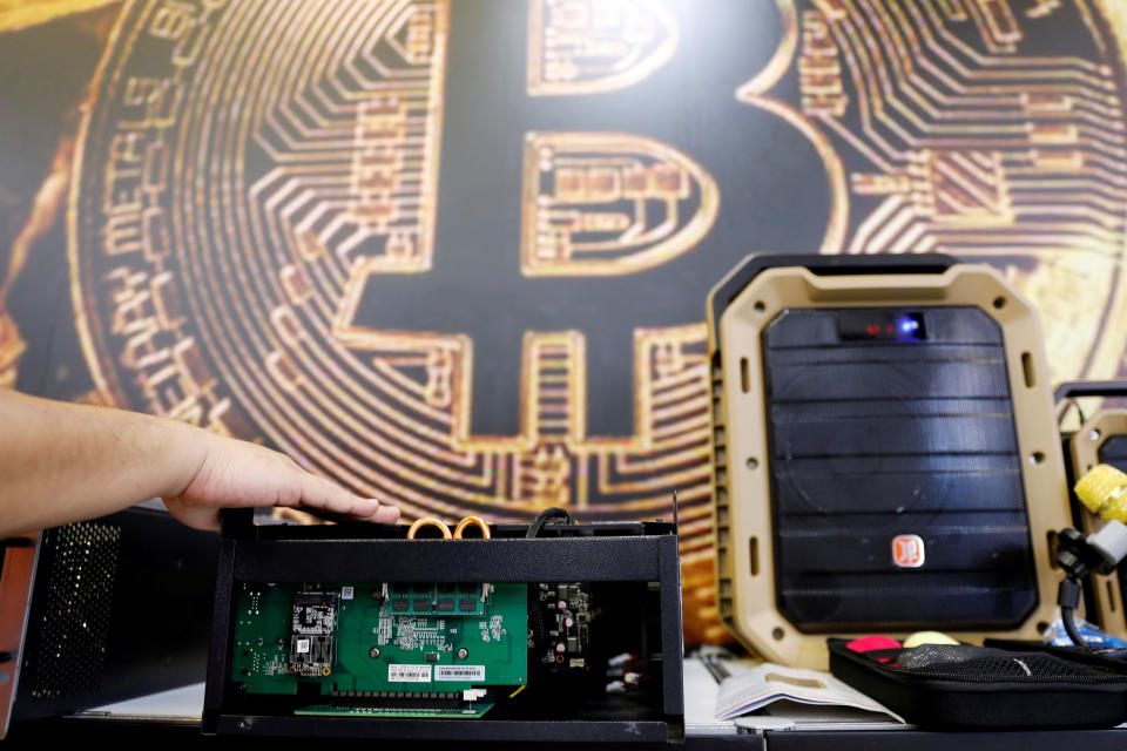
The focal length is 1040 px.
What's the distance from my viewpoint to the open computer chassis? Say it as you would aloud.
seven hundred five millimetres
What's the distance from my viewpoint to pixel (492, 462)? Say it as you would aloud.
one thousand three hundred sixty-one millimetres
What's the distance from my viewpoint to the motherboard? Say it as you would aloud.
seven hundred twenty-three millimetres
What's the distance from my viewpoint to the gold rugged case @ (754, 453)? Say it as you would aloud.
one thousand six millimetres
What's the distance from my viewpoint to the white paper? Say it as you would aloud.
seven hundred fifty-seven millimetres
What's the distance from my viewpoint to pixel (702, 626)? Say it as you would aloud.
one thousand two hundred eighty-seven millimetres
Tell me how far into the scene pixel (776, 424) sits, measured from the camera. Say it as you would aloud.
one thousand seven millimetres
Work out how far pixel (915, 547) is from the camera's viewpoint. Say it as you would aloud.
nine hundred seventy millimetres
